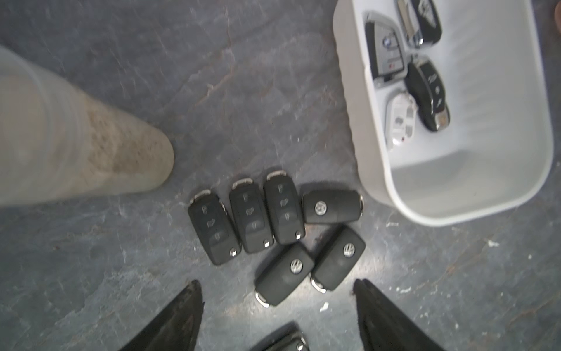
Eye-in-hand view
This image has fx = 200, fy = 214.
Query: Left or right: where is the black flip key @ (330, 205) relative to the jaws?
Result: Hmm, right.
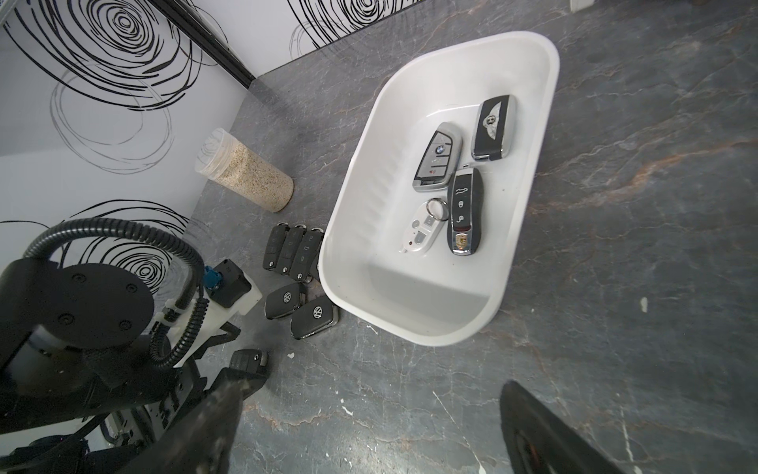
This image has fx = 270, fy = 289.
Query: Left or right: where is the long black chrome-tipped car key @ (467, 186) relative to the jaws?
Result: Hmm, right.
